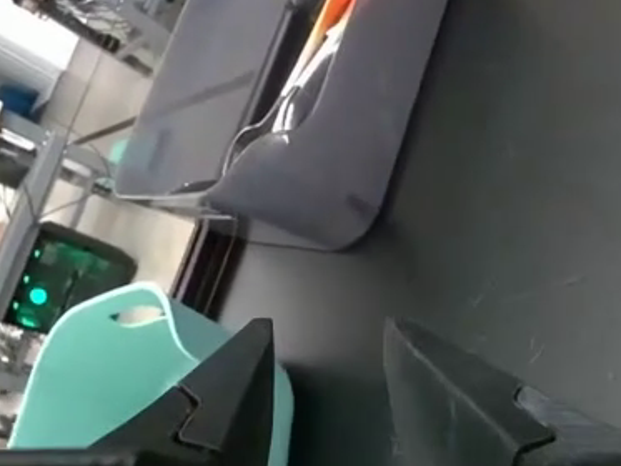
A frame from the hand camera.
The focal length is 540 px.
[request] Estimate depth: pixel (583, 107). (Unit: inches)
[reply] Around 8 inches
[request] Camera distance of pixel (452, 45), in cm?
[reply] Around 26 centimeters
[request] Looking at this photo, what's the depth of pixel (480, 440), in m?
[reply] Around 0.07 meters
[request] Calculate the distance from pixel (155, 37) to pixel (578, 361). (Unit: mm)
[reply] Around 3455 millimeters
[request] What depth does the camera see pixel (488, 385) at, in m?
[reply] Around 0.07 meters
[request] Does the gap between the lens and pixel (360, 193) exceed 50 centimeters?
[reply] No
